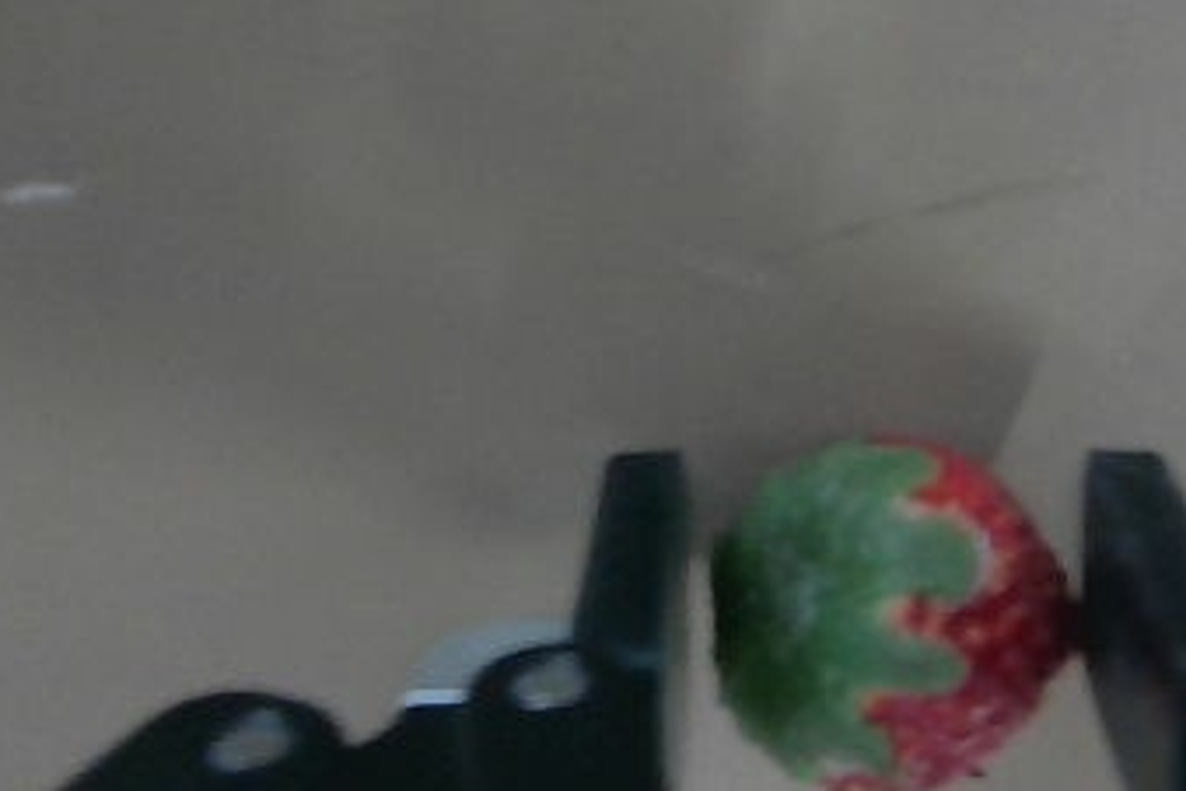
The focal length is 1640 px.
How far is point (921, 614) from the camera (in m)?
0.140
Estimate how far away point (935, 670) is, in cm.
13.9
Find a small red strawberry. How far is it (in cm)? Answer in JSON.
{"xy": [886, 589], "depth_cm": 14.0}
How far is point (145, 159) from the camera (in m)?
0.136
